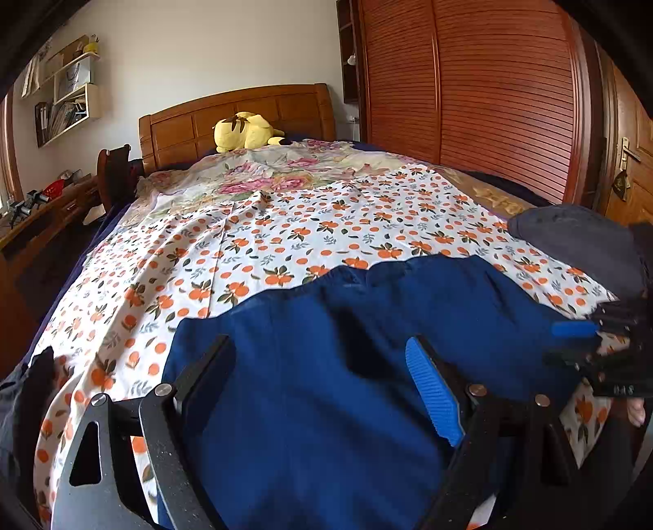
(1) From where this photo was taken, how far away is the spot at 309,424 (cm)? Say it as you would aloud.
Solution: nineteen centimetres
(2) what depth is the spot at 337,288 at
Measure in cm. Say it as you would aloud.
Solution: thirty-six centimetres
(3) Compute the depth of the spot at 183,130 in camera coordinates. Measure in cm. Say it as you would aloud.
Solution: one hundred thirty-seven centimetres
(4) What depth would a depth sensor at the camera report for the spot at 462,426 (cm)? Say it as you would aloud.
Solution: six centimetres
